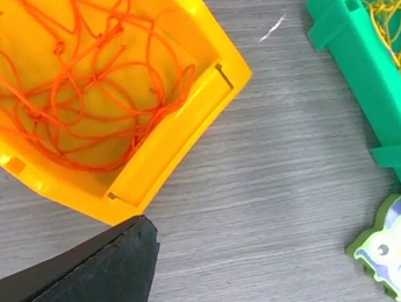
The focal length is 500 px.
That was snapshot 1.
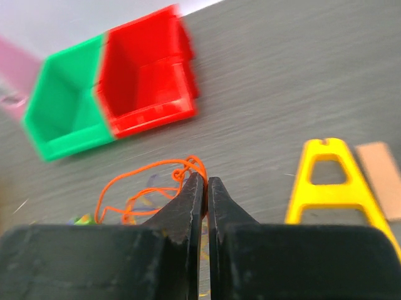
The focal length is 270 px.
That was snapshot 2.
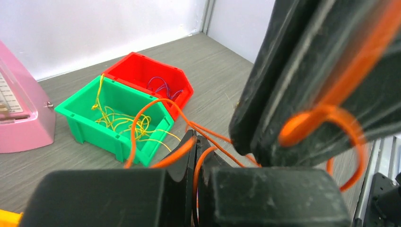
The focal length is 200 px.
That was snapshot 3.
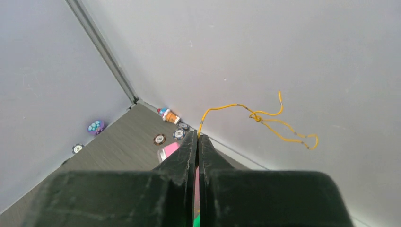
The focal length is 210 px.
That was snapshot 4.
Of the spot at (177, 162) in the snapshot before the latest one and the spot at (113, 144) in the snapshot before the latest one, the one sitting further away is the spot at (113, 144) in the snapshot before the latest one.
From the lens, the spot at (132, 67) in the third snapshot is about 52 centimetres away.
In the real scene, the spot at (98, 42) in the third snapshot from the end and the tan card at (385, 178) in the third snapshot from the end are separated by 43 centimetres, point to point.
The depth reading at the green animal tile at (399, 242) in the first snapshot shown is 31 centimetres.
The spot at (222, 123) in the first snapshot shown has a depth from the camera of 33 centimetres.
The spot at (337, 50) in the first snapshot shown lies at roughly 32 centimetres from the camera.
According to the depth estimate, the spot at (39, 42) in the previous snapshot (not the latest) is 46 centimetres from the camera.
